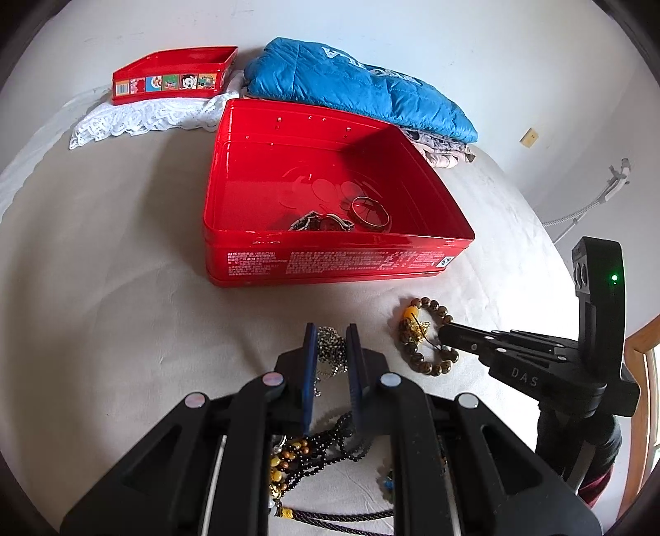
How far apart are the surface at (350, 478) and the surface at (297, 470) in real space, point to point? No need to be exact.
~4 centimeters.

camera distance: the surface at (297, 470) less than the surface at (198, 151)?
Yes.

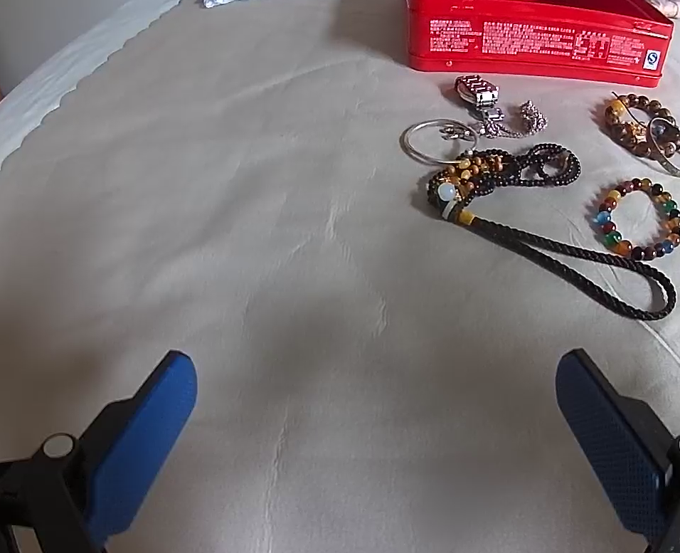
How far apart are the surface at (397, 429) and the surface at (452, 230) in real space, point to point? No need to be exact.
~11 centimeters.

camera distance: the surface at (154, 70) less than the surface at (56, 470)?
No.

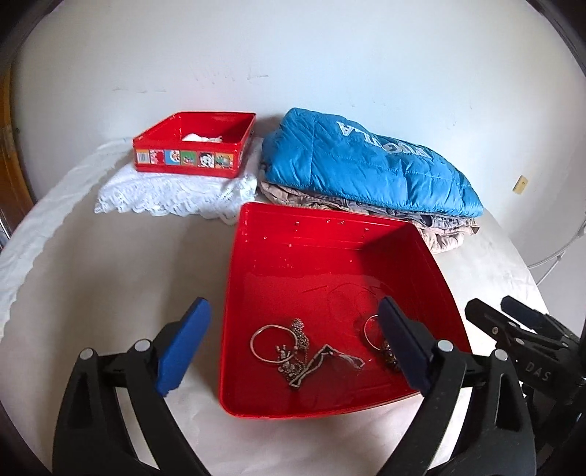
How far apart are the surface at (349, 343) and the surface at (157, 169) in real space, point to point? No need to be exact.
~44 centimeters.

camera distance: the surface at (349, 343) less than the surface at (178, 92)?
Yes.

